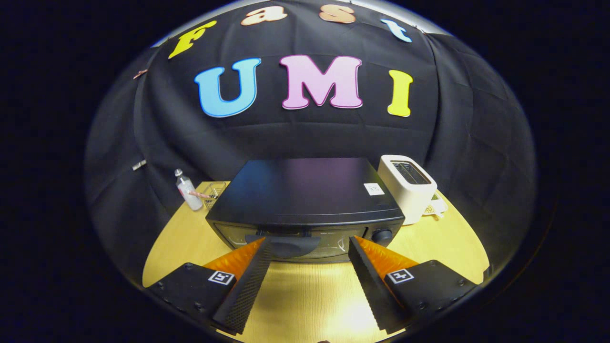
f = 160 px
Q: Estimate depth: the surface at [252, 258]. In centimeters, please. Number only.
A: 10.2
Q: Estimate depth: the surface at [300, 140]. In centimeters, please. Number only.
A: 72.3
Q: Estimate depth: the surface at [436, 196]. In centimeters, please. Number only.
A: 43.0
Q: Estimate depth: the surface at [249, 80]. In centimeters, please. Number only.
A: 53.4
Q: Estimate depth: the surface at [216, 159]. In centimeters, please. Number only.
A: 70.6
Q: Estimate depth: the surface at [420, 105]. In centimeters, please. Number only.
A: 65.5
